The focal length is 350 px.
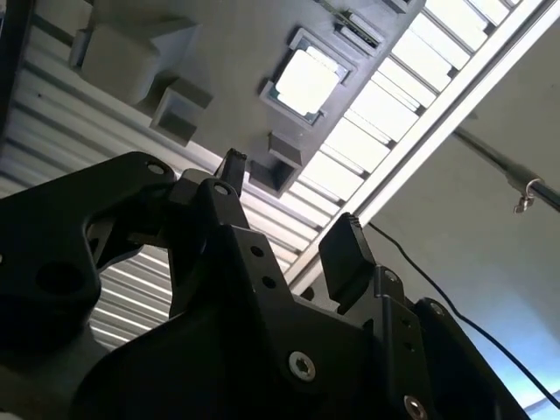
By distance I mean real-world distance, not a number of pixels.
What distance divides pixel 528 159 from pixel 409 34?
4.107 feet

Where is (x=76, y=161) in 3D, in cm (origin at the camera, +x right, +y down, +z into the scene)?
(-20.1, -4.8, 34.1)

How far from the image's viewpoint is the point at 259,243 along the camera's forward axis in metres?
0.090

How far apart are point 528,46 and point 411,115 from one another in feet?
0.347

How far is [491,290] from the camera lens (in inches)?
63.32

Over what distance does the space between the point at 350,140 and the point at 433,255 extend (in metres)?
1.332

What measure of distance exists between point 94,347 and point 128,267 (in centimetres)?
38.5

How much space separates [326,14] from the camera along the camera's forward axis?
0.893 ft

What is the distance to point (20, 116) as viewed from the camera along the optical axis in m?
0.316

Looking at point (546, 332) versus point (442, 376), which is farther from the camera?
point (546, 332)

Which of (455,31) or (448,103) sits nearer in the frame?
(455,31)

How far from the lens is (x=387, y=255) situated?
1.490 meters

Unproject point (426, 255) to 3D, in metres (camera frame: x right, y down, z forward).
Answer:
(0.637, 0.198, 1.491)

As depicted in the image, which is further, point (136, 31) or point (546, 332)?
point (546, 332)

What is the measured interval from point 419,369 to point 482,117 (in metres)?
1.323

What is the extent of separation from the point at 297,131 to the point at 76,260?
27.5 centimetres

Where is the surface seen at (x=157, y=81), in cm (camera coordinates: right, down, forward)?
(-10.5, -11.0, 29.8)

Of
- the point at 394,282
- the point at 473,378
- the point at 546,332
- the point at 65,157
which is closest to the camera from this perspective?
the point at 473,378

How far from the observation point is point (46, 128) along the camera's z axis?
323mm

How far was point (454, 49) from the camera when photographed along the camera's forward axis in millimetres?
294

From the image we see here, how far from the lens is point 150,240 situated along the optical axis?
0.330ft

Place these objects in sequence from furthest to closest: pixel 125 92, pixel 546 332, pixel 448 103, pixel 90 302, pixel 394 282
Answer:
pixel 546 332
pixel 448 103
pixel 125 92
pixel 394 282
pixel 90 302

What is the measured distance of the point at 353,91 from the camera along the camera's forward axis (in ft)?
0.992
